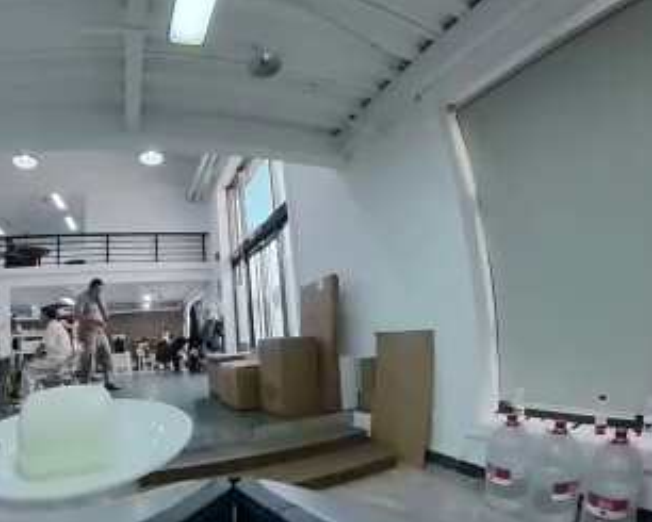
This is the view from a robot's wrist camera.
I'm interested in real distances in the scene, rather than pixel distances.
The segment joining the spot at (111, 442) and the spot at (303, 393) has a length of 2.8 m.
Along the camera's viewing axis, the spot at (425, 254) is 2.4 m out.
The spot at (390, 218) lies at roughly 2.7 m from the camera.
The estimated depth of the spot at (263, 382) from the camera is 2.9 m.
